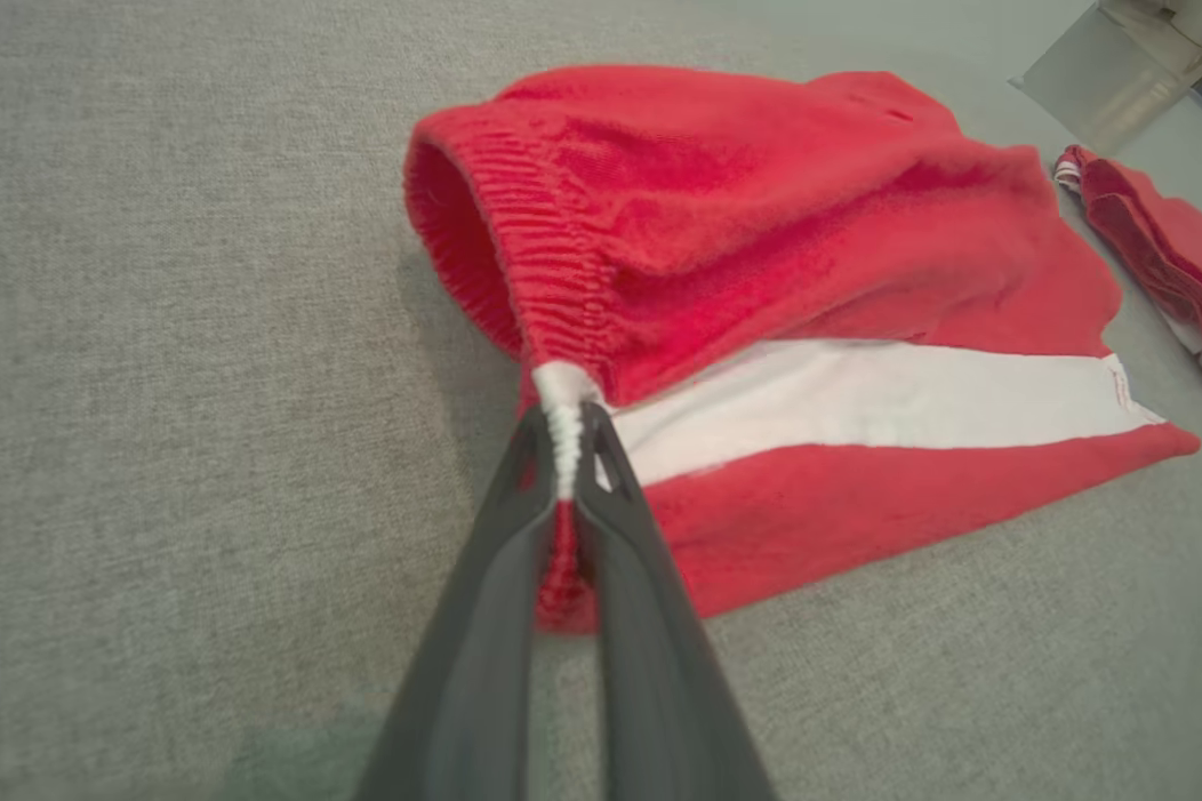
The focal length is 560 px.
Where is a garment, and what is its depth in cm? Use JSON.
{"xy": [758, 264], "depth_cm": 12.7}
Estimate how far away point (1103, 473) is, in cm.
20.9
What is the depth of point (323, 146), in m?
0.172
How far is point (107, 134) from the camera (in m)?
0.152
